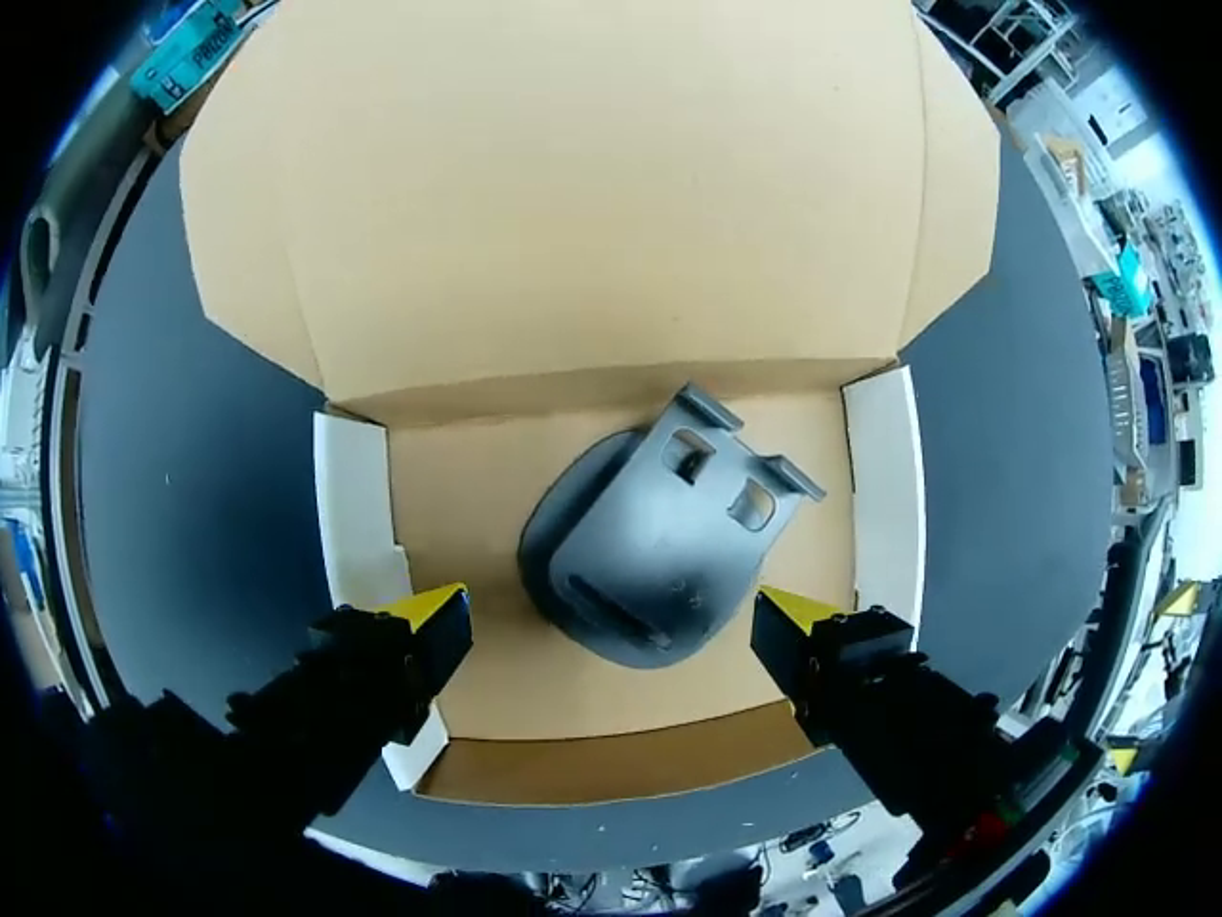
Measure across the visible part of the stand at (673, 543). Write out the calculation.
Real size ~ 7.5 cm
Edge pixels: (574, 462), (742, 600)
Apparent size = sqrt((742 - 574)**2 + (600 - 462)**2) = 217 px
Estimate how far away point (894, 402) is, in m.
0.115
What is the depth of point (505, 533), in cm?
13.6
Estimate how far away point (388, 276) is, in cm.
7.8
